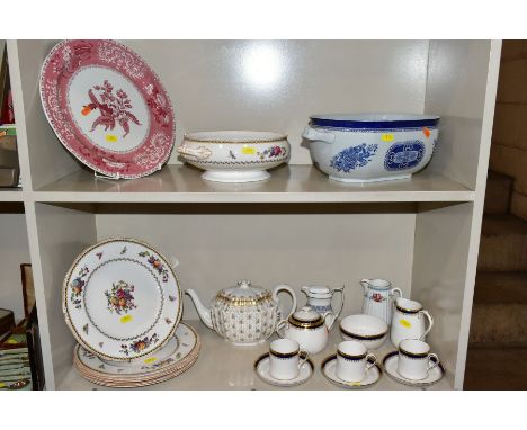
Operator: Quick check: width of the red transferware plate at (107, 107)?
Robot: 22.9 centimetres
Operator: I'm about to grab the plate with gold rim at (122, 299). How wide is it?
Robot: 25.2 centimetres
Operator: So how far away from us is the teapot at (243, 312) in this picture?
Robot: 171.8 centimetres
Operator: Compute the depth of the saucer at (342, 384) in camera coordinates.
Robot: 162.7 centimetres
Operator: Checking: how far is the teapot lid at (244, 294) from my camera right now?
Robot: 173.0 centimetres
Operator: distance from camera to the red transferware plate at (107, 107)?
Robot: 162.8 centimetres
